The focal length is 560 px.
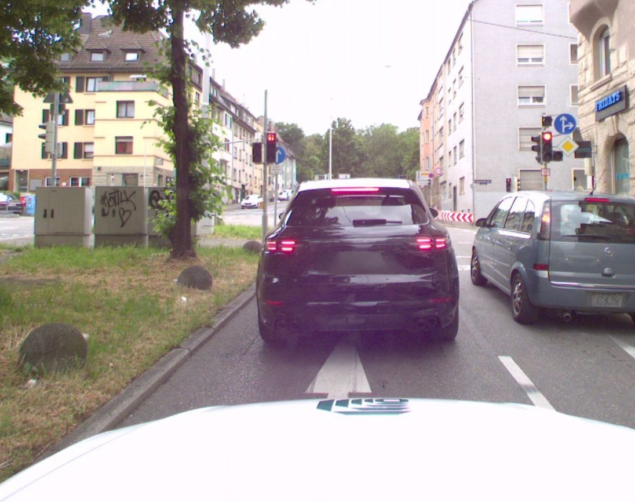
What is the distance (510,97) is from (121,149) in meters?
32.1

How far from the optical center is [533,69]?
34285 millimetres

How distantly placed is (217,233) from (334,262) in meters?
14.1

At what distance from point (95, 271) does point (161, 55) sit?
3930 mm

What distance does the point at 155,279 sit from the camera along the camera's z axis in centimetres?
856

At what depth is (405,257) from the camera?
16.5 ft

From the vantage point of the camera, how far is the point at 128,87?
4742 centimetres

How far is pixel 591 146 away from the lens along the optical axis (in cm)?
1585

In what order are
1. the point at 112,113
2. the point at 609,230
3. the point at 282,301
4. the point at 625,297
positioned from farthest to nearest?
the point at 112,113 > the point at 609,230 > the point at 625,297 > the point at 282,301

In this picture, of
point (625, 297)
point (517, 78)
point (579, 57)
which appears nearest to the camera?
point (625, 297)

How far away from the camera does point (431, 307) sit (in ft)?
16.7

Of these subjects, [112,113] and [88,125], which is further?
[88,125]

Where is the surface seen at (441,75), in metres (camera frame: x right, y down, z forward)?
(11.84, -16.44, 51.02)

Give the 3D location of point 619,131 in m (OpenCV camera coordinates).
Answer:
(8.21, -3.20, 14.44)

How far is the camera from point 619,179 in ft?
50.3

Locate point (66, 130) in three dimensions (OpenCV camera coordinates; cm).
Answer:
(-2244, -1088, 5143)

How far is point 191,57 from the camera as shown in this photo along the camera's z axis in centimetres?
984

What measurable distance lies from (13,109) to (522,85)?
3207 cm

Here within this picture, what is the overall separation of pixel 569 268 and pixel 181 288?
4.98 m

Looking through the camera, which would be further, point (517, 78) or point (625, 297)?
point (517, 78)

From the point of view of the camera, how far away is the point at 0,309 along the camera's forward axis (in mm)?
5961

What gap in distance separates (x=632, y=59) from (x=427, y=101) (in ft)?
167
